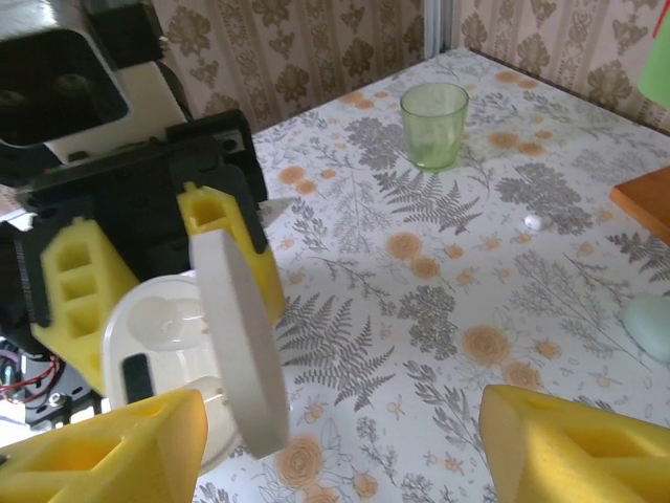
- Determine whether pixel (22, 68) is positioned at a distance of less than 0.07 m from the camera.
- no
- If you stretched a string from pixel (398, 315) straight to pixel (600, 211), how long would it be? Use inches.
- ~10.5 in
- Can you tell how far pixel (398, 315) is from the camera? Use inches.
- ~16.4 in
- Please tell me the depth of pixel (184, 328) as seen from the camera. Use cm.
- ~12.1 cm
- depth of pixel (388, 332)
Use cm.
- ~40.5 cm
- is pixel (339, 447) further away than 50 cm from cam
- no
